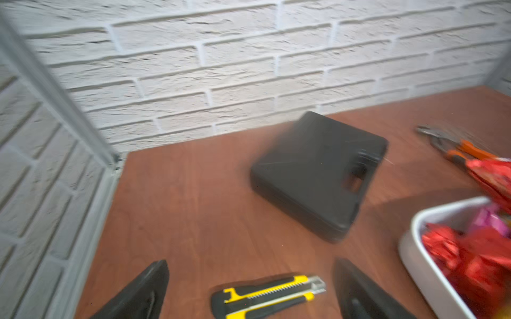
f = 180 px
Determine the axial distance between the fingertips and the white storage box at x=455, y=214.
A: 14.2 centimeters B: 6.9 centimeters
A: 14.2 centimeters

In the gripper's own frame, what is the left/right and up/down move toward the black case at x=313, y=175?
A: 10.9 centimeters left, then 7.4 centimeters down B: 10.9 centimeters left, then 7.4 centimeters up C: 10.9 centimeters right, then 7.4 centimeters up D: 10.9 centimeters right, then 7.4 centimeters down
D: 10.9 centimeters right, then 7.4 centimeters down

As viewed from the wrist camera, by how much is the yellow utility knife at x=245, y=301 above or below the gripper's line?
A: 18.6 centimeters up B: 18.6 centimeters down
B: 18.6 centimeters down

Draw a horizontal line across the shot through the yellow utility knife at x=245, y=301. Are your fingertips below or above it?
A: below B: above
B: above

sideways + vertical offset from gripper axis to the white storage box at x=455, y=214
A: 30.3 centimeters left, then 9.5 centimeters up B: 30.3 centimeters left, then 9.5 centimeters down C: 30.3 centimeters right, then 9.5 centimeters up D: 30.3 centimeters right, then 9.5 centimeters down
D: 30.3 centimeters right, then 9.5 centimeters down

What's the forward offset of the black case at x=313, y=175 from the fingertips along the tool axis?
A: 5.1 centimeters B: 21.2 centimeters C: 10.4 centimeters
B: 21.2 centimeters

